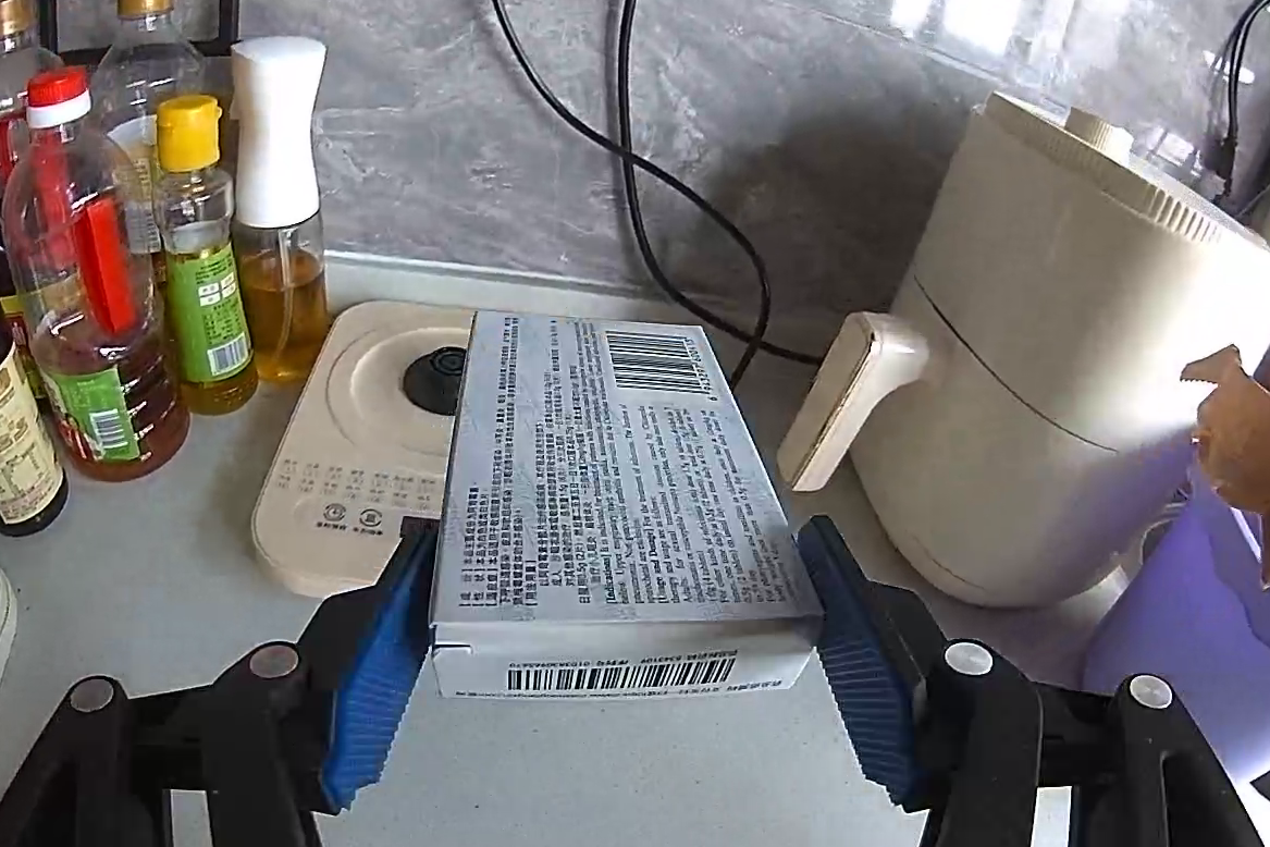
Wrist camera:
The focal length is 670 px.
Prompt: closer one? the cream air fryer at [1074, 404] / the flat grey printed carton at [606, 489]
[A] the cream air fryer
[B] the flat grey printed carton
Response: B

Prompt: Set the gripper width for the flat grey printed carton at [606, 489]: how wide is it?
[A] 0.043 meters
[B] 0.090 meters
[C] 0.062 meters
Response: C

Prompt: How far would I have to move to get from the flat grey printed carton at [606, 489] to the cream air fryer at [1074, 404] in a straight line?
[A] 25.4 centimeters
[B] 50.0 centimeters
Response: A

